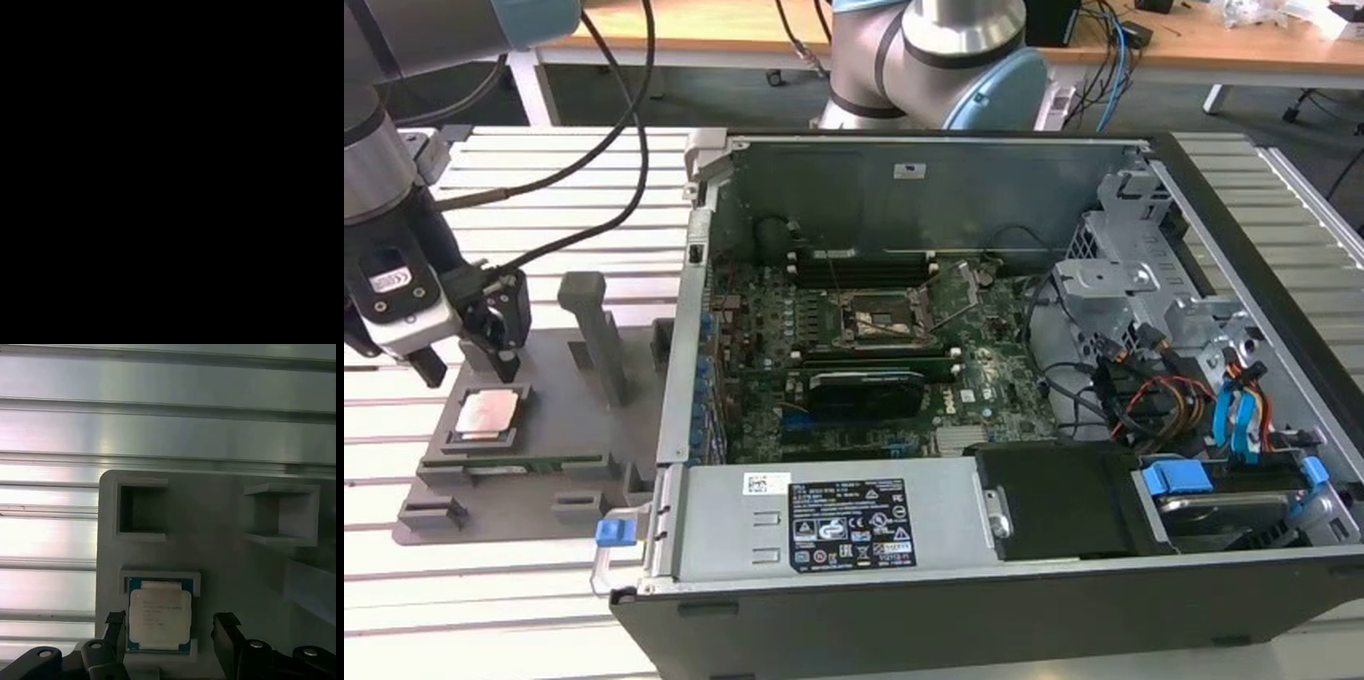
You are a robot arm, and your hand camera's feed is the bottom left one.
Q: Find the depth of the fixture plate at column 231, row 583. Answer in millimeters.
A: 209
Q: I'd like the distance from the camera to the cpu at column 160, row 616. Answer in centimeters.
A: 19.0
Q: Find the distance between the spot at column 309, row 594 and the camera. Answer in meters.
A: 0.184
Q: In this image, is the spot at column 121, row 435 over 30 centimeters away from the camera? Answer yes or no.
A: No.
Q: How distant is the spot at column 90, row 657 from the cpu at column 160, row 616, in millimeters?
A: 103
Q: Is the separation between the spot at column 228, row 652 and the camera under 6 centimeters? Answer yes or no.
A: No.
